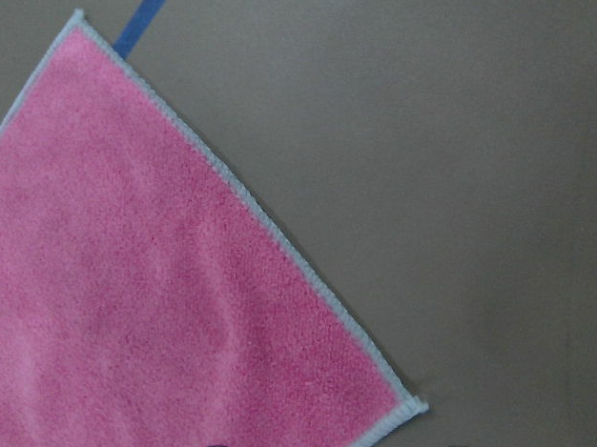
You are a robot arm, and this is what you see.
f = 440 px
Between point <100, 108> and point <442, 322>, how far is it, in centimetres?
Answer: Just about 18.9 centimetres.
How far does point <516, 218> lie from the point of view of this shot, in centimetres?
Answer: Looks like 16.3 centimetres.
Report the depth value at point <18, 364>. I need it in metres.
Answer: Maybe 0.244 metres.
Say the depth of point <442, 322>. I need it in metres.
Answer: Looks like 0.174 metres.
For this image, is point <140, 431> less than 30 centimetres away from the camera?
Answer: Yes.
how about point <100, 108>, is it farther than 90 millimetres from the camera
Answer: Yes.
